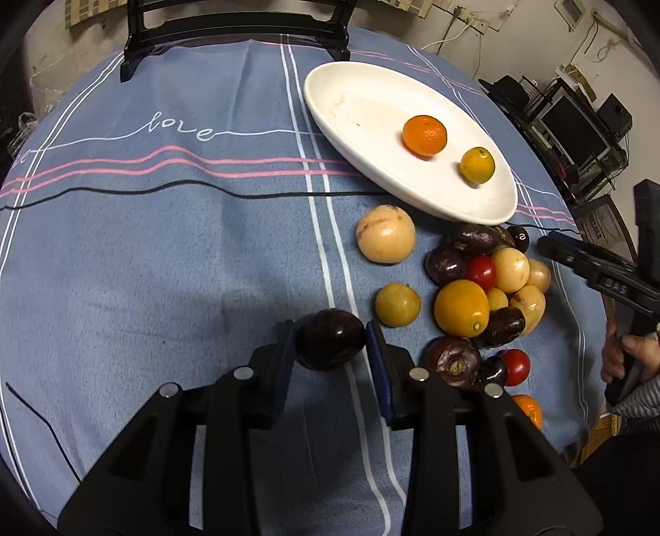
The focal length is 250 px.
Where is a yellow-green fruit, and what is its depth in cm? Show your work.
Location: (397, 302)
Edge pixels: (390, 326), (404, 284)
Apparent size = √((404 - 390)² + (326 - 284)²) = 44 px
Actual size ≈ 2.6 cm
Depth = focal length · actual size / apparent size = 250 · 2.6 / 44 = 14.8 cm
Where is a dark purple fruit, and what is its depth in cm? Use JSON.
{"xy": [328, 337], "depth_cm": 11.0}
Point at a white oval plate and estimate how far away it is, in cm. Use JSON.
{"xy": [361, 105], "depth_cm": 24.3}
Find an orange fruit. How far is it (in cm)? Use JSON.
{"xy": [425, 135], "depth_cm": 20.3}
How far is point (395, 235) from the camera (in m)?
0.15
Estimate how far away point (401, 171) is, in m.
0.21
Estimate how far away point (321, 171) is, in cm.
18.9
